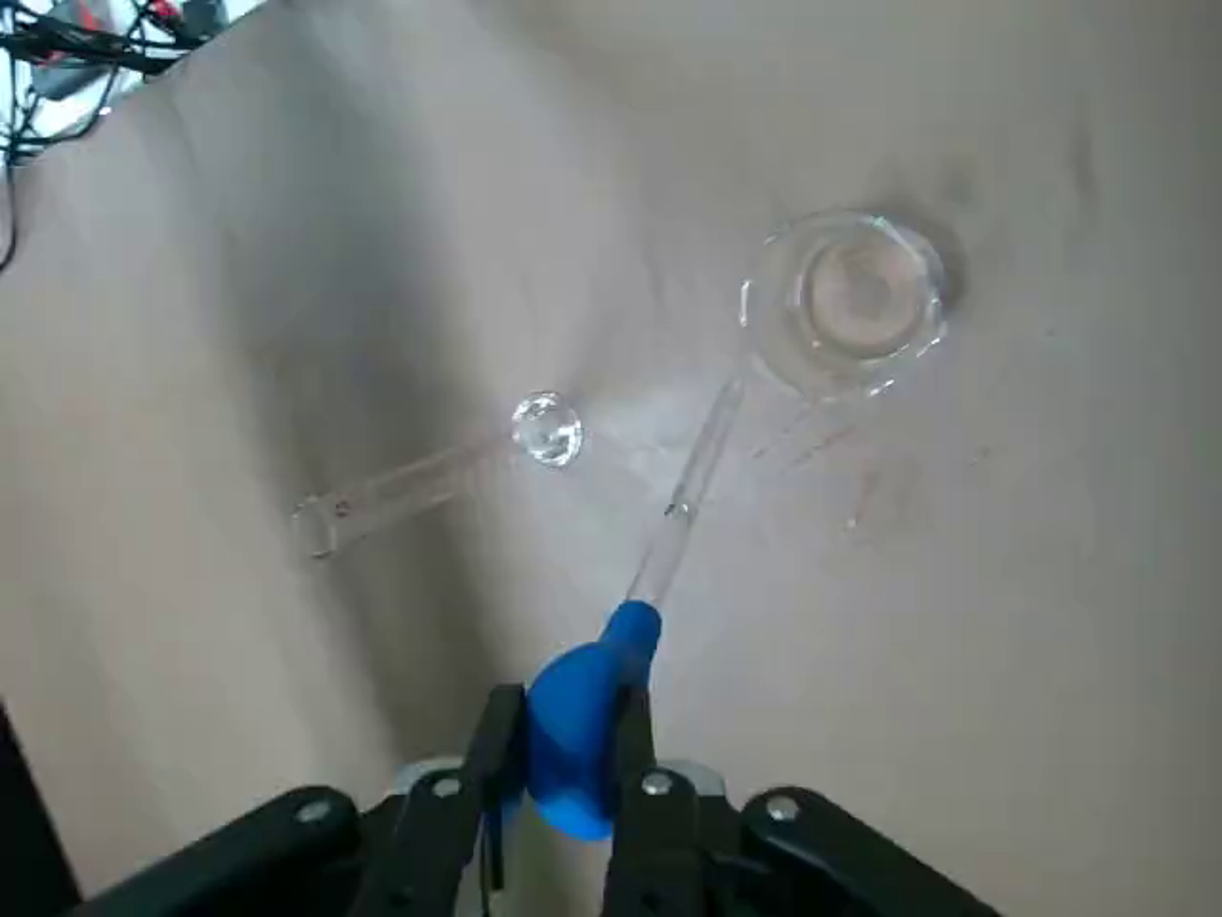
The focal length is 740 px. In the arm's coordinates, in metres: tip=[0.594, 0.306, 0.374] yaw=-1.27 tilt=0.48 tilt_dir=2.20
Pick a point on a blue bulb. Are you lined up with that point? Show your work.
Blue bulb: pixel (571, 719)
Going straight down, the gripper lands at: (858, 410)
Error right in the picture ≈ 0.007 m, ignoring height (the point only appears left of the landing spot because of the viewpoint)
Error up in the picture ≈ 0.009 m, ignoring height (the point only appears below the landing spot because of the viewpoint)
Picture right, in the arm's axes = (cos(yaw), sin(yaw)) = (cos(-1.27), sin(-1.27)) = (0.296, -0.955)
Picture up, in the arm's axes = (-sin(yaw), cos(yaw)) = (0.955, 0.296)
Move = error right * picture right + error up * picture up = 0.007 * (0.296, -0.955) + 0.009 * (0.955, 0.296) = (0.011, -0.004) m
Target = tip + move = (0.594, 0.306) + (0.011, -0.004) = (0.605, 0.302) m
Length of the move = sqrt(0.011^2 + (-0.004)^2) = 0.012 m
Lined up (within 0.02 m)? 0.012 < 0.02, so yes
